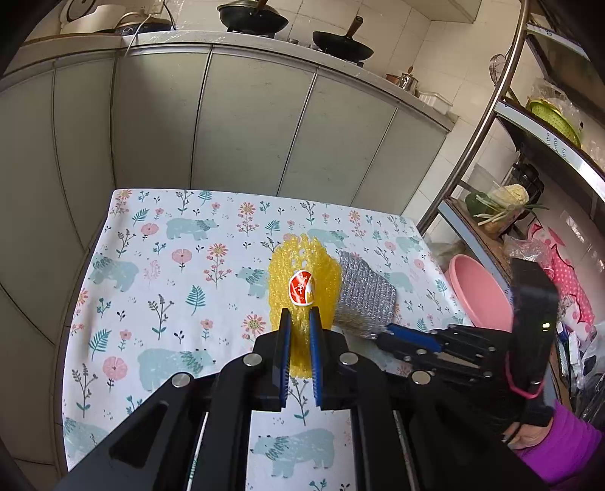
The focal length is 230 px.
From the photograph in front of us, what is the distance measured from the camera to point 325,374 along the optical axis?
0.240 feet

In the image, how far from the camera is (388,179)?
1090 mm

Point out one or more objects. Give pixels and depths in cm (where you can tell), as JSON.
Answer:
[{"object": "pink basin", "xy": [477, 291], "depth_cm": 43.9}, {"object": "metal shelf rack", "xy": [492, 113]}, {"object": "purple sleeve", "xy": [556, 442]}, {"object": "silver cloth", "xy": [365, 298], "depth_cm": 25.2}, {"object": "floral tablecloth", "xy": [170, 283], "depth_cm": 19.8}, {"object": "yellow foam fruit net", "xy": [303, 264]}]

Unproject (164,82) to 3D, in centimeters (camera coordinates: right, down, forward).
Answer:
(-47.3, -60.9, 53.7)

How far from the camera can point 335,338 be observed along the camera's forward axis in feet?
0.314

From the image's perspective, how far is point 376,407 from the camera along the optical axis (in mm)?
54

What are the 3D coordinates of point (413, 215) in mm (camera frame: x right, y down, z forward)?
(641, -235, 1209)

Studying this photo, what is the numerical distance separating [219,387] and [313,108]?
93.4 cm

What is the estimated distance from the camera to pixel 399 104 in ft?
2.585

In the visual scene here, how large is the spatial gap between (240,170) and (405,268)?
2.598ft

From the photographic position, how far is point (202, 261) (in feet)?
0.748

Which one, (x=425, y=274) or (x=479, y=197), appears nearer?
(x=425, y=274)

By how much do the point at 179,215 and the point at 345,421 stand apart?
0.935ft

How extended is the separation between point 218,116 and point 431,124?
959mm

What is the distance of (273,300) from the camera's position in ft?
0.449

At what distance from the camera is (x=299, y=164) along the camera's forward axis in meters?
0.946

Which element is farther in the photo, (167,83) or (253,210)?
(167,83)

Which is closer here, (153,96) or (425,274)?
(425,274)
